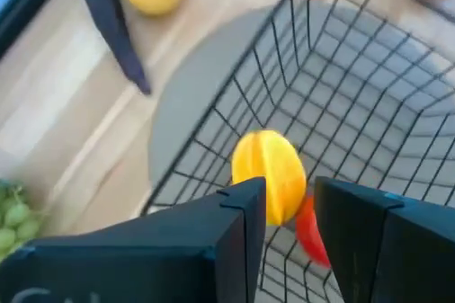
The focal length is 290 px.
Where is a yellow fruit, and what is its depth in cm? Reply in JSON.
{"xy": [265, 157], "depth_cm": 28.1}
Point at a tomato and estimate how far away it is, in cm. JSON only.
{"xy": [307, 230], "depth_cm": 28.1}
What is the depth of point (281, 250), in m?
0.339
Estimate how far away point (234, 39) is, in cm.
36.7
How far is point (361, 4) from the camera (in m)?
0.380
